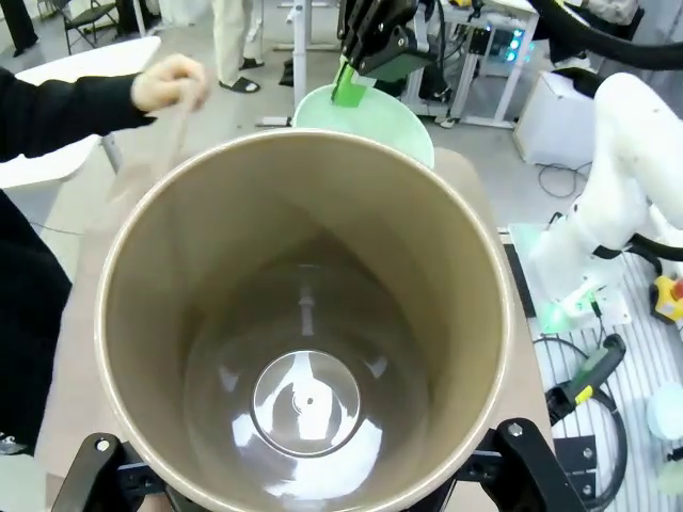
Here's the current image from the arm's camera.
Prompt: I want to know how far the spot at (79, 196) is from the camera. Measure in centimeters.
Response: 166.7

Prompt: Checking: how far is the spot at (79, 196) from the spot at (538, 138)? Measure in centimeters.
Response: 243.9

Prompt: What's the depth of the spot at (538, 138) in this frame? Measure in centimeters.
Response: 182.7

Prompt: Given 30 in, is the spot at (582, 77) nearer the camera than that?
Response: No.

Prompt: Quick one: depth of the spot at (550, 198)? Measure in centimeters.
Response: 185.2

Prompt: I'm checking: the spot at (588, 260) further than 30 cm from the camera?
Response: Yes.

